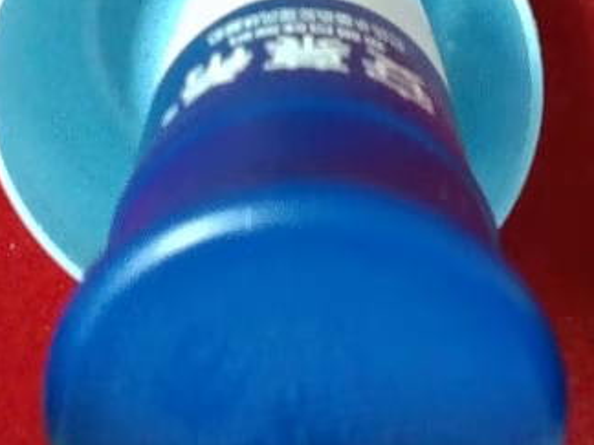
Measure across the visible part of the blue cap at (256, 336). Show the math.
Actual size ≈ 4.6 cm
Opposite edges: (57, 336), (552, 336)
Size in pixels = 552 − 57 = 495 px
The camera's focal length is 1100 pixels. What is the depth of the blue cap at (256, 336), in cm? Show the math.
Depth = focal length × actual size ÷ size in pixels = 1100 × 4.6 ÷ 495 = 10.2 cm
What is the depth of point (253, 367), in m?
0.10
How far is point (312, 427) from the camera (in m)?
0.10
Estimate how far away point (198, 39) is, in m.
0.16
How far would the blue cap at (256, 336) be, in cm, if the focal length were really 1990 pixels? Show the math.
Depth = focal length × actual size ÷ size in pixels = 1990 × 4.6 ÷ 495 = 18.5 cm
